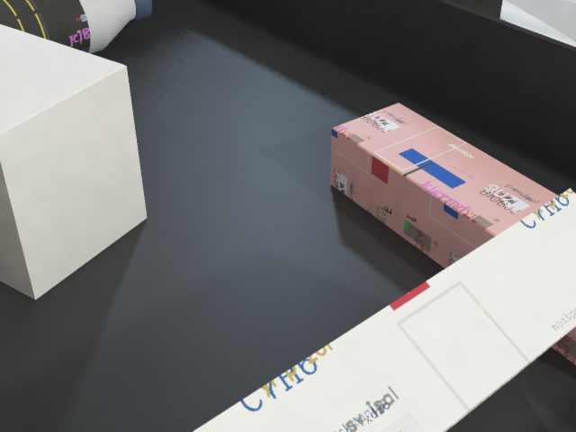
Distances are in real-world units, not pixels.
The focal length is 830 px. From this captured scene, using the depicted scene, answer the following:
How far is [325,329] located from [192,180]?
14.3 centimetres

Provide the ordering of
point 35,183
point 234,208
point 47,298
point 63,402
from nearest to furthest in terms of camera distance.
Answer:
point 63,402 < point 35,183 < point 47,298 < point 234,208

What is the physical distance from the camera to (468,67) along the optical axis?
1.664ft

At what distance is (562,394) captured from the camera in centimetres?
34.5

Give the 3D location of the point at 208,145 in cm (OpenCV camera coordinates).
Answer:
(-4.9, -4.3, 50.8)

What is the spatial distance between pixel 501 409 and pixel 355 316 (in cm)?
7.9

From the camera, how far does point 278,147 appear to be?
1.658 ft

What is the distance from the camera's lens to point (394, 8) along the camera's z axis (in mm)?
535

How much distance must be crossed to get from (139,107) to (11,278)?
18.5cm

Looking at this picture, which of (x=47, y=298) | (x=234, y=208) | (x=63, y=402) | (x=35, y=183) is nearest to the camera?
(x=63, y=402)

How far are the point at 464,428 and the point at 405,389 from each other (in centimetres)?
11.7

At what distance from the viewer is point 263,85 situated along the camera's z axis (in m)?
0.572

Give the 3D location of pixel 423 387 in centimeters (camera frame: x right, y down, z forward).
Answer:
(3.8, 4.8, 22.9)

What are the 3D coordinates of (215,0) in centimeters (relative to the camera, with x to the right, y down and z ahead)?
(-6.0, -18.0, 68.9)

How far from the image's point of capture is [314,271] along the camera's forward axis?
0.410 meters

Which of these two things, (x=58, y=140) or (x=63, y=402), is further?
(x=58, y=140)

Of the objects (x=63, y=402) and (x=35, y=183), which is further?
(x=35, y=183)

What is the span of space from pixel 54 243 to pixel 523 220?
22.3cm

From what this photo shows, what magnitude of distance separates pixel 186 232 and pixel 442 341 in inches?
8.75

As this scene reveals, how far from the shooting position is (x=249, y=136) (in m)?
0.516

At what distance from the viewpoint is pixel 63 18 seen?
0.567 meters

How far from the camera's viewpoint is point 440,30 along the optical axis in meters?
0.513

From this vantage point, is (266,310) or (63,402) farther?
(266,310)
